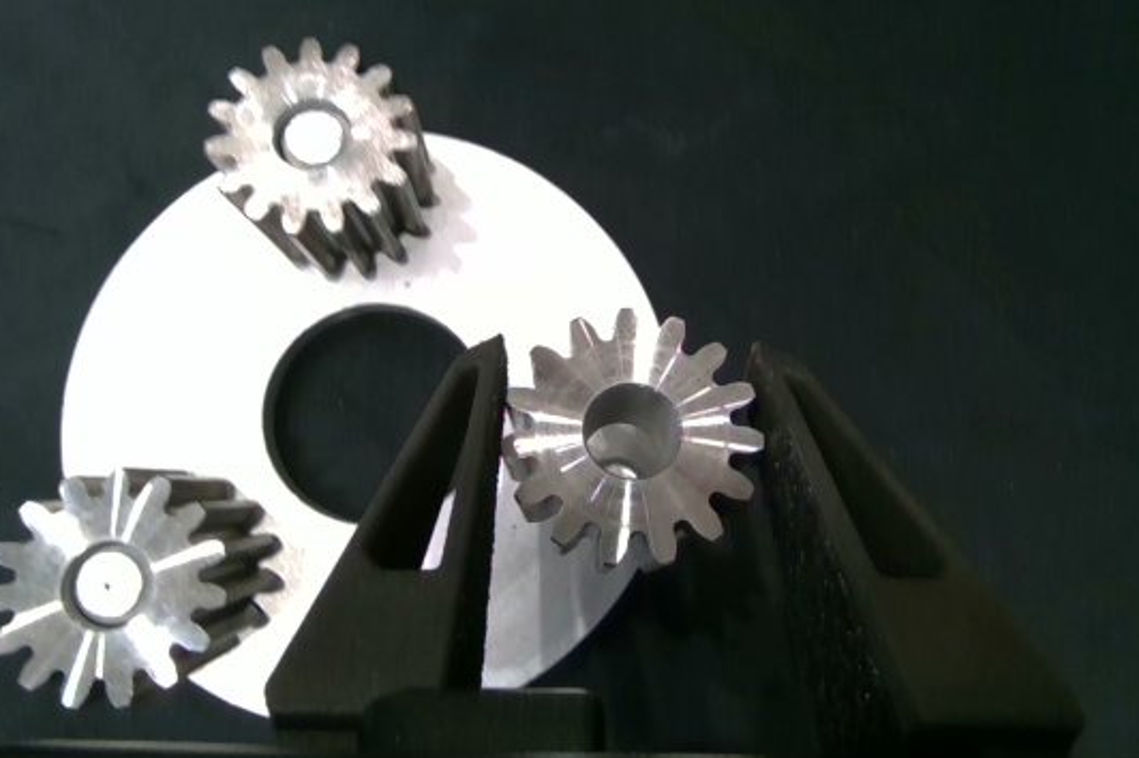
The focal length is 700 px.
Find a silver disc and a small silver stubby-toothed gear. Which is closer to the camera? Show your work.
Silver disc: at (208, 302), depth ≈ 15.9 cm
Small silver stubby-toothed gear: at (142, 577), depth ≈ 12.3 cm
Compare the depths: 12.3 < 15.9
Answer: small silver stubby-toothed gear
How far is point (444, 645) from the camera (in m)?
0.069
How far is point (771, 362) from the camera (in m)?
0.113
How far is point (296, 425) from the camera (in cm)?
16.2
